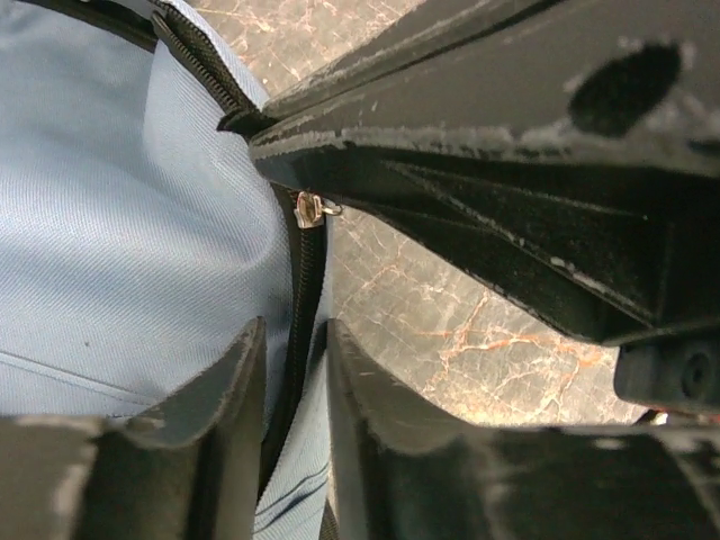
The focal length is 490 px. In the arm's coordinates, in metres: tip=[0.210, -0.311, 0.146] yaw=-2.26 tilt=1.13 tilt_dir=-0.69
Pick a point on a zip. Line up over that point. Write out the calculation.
Zip: pixel (187, 42)
Where the gripper would land: (296, 332)
Error right in the picture ≈ -0.029 m
Error up in the picture ≈ 0.078 m
Picture right, in the arm's axes = (cos(yaw), sin(yaw)) = (cos(-2.26), sin(-2.26)) = (-0.636, -0.772)
Picture up, in the arm's axes = (-sin(yaw), cos(yaw)) = (0.772, -0.636)
Move = error right × picture right + error up × picture up = -0.029 × (-0.636, -0.772) + 0.078 × (0.772, -0.636) = (0.079, -0.027) m
New position = tip + move = (0.210, -0.311) + (0.079, -0.027) = (0.289, -0.338) m
Length of the move = √(0.079² + (-0.027)²) = 0.083 m
Lined up already (within 0.02 m)? 0.083 ≥ 0.02, so no
